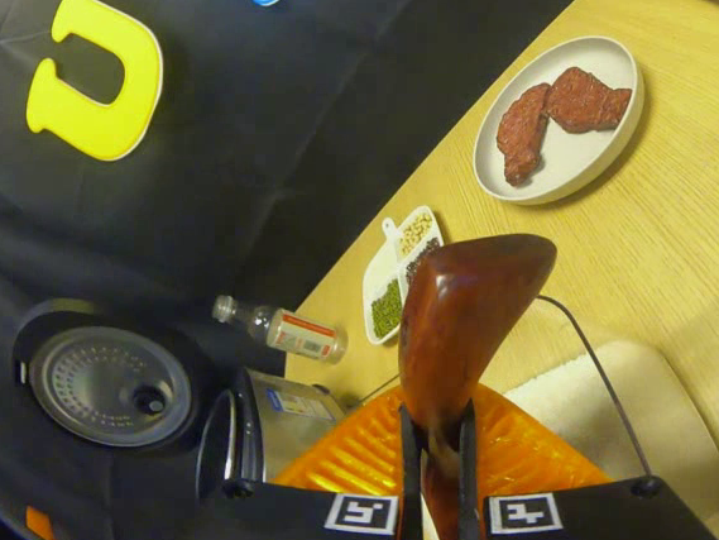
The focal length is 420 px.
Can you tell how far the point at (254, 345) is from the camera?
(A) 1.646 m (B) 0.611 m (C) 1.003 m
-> (C) 1.003 m
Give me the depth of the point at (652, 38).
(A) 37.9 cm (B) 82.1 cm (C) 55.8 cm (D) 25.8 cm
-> (D) 25.8 cm
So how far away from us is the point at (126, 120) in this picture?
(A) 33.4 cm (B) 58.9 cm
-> (B) 58.9 cm
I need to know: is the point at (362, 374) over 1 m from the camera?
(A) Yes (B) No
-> (B) No
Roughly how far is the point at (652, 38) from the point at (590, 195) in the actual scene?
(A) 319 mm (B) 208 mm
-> (B) 208 mm
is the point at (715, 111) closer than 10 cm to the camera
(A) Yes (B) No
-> (B) No
